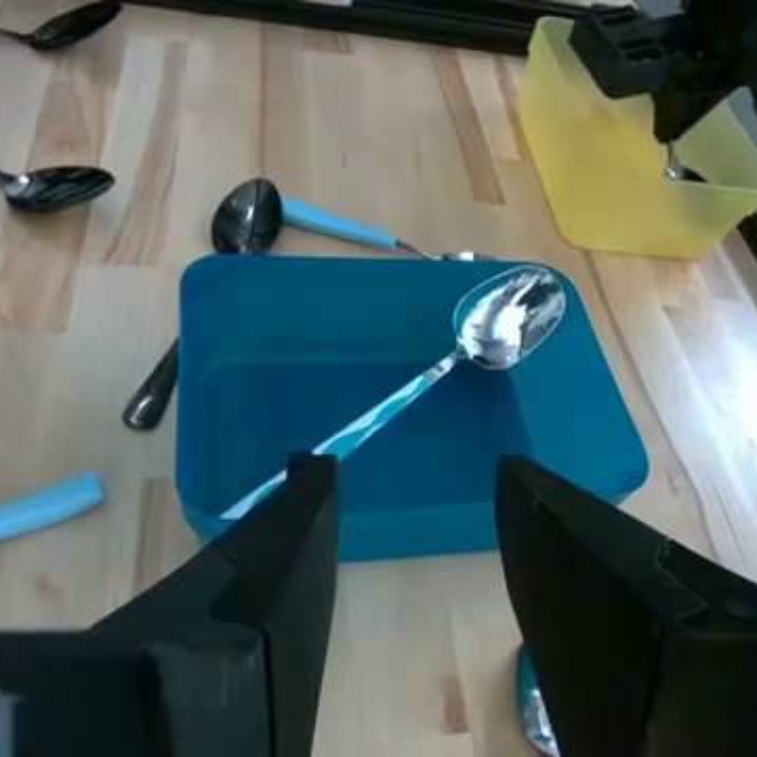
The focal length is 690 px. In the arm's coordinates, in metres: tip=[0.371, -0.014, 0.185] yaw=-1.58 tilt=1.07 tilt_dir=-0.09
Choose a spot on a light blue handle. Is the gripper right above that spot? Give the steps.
Light blue handle: pixel (74, 495)
Going straight down, the gripper lands at: (314, 751)
Gap right in the image ≈ -0.107 m
Gap up in the image ≈ 0.087 m
Image right, in the arm's axes = (cos(yaw), sin(yaw)) = (cos(-1.58), sin(-1.58)) = (-0.009, -1.000)
Image up, in the arm's axes = (-sin(yaw), cos(yaw)) = (1.000, -0.009)
Move = gap right × image right + gap up × image up = -0.107 × (-0.009, -1.000) + 0.087 × (1.000, -0.009) = (0.088, 0.106) m
New position = tip + move = (0.371, -0.014) + (0.088, 0.106) = (0.459, 0.092) m
Length of the move = √(0.088² + 0.106²) = 0.138 m
Lined up (within 0.02 m)? 0.138 ≥ 0.02, so no
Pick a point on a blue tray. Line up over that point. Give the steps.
Blue tray: pixel (314, 333)
Going straight down, the gripper lands at: (314, 751)
Gap right in the image ≈ -0.014 m
Gap up in the image ≈ 0.181 m
Image right, in the arm's axes = (cos(yaw), sin(yaw)) = (cos(-1.58), sin(-1.58)) = (-0.009, -1.000)
Image up, in the arm's axes = (-sin(yaw), cos(yaw)) = (1.000, -0.009)
Move = gap right × image right + gap up × image up = -0.014 × (-0.009, -1.000) + 0.181 × (1.000, -0.009) = (0.181, 0.012) m
New position = tip + move = (0.371, -0.014) + (0.181, 0.012) = (0.552, -0.002) m
Length of the move = √(0.181² + 0.012²) = 0.181 m
Lined up already (within 0.02 m)? 0.181 ≥ 0.02, so no
